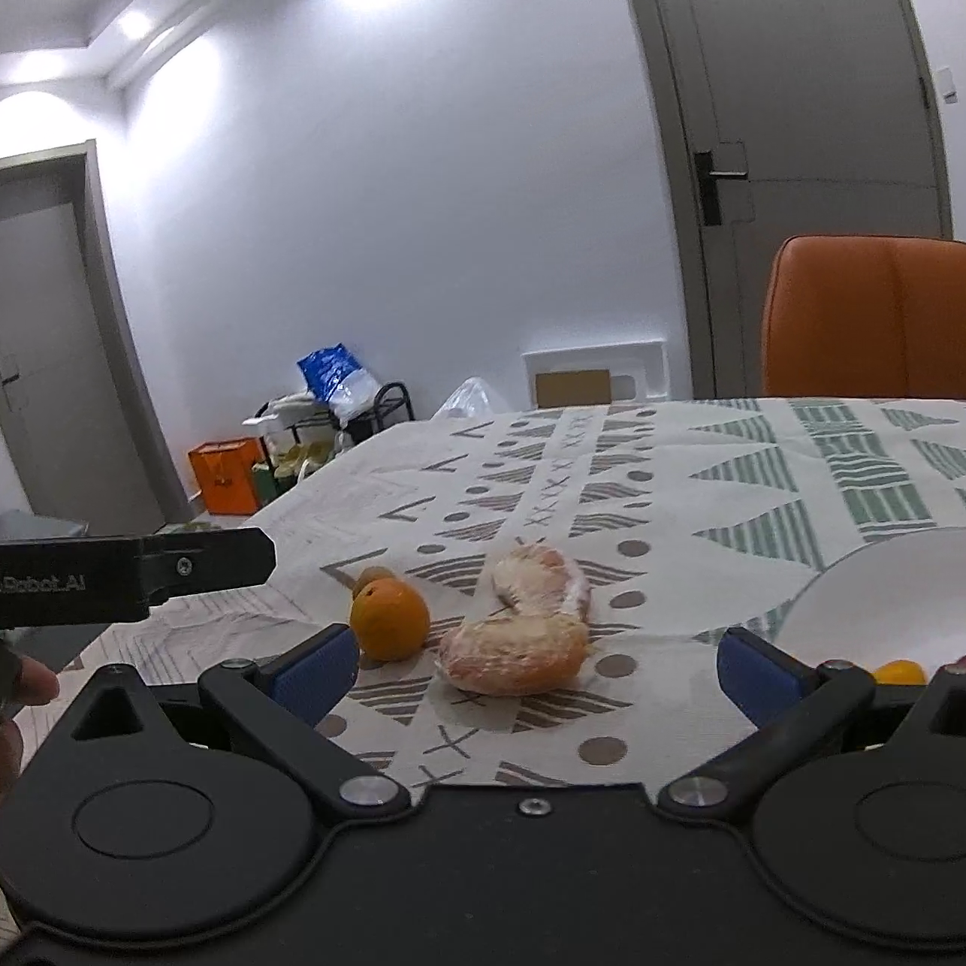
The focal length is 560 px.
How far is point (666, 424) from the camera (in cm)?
48.2
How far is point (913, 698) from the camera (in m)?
0.074
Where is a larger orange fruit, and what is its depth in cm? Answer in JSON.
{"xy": [388, 618], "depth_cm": 25.6}
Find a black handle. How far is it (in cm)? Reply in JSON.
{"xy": [709, 194], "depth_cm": 139.6}
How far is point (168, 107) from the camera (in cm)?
163.4
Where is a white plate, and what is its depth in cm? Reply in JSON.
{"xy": [931, 598], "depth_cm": 19.6}
